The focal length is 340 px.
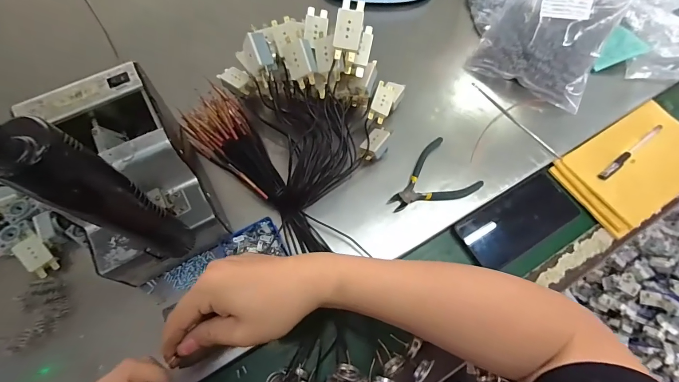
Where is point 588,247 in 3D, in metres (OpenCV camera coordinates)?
(0.334, 0.075, 0.462)

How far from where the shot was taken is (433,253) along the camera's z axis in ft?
1.479

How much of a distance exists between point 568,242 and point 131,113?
0.590 m

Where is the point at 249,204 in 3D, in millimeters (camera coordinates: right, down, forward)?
(-142, 21, 541)

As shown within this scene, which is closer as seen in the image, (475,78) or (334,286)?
(334,286)

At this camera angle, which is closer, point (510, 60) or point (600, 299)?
point (510, 60)

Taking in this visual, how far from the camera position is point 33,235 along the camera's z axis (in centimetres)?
40.6

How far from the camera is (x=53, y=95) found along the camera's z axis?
1.127 feet

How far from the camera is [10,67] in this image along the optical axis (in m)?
0.388

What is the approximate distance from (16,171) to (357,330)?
1.104 ft

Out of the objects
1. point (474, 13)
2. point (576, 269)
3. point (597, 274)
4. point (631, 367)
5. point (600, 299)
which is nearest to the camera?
point (631, 367)

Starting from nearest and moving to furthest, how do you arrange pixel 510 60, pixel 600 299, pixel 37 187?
pixel 37 187, pixel 510 60, pixel 600 299

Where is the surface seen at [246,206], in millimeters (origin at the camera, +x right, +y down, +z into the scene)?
(-146, 24, 538)

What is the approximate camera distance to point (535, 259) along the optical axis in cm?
45.7

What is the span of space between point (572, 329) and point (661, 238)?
3.097ft

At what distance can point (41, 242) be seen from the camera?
404 millimetres

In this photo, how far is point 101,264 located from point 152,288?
82 millimetres

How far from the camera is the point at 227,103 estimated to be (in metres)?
0.470

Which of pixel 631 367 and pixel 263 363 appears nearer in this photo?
pixel 631 367

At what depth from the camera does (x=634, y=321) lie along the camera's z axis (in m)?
0.811

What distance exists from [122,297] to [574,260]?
24.36 inches

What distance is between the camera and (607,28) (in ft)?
1.553

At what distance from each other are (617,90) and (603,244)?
0.273 metres
